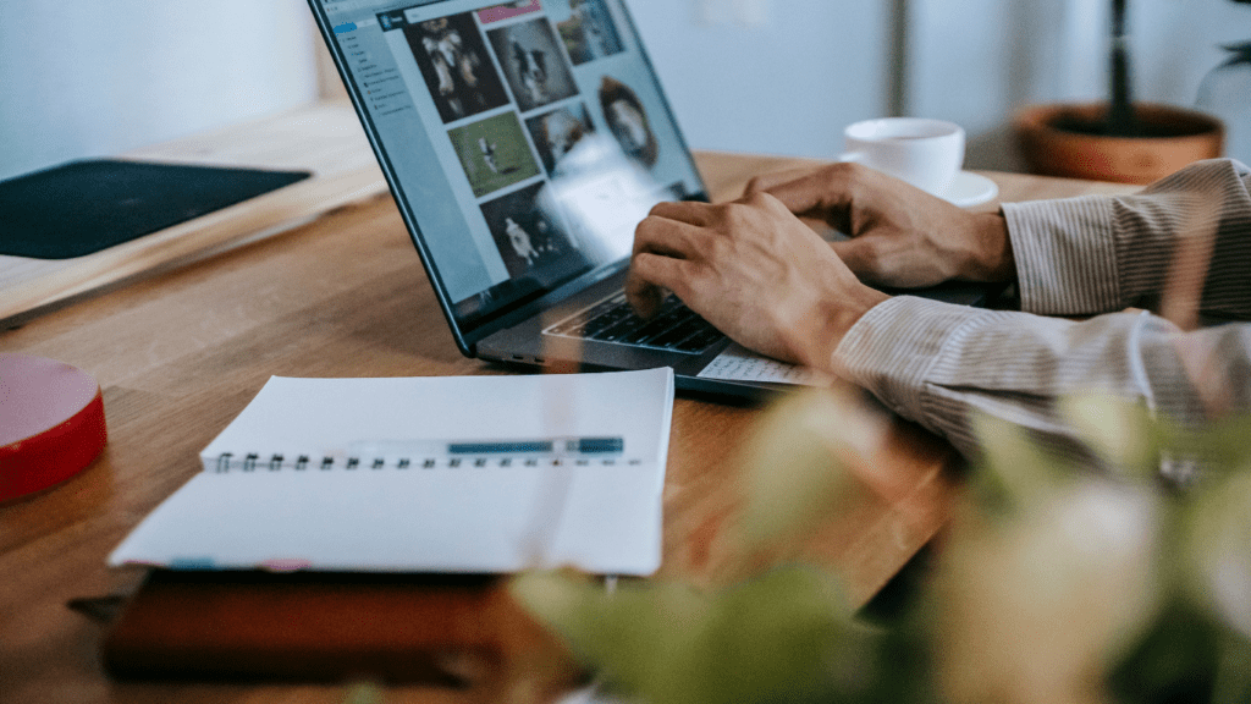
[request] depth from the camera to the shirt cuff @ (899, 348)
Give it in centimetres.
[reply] 65.0 cm
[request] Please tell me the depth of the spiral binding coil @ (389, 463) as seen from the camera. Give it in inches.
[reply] 23.8 in
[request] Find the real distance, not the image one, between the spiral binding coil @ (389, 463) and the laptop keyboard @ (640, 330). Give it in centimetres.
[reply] 21.4 cm
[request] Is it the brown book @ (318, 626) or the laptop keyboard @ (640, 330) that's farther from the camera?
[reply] the laptop keyboard
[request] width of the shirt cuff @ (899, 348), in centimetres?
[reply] 6.3 cm
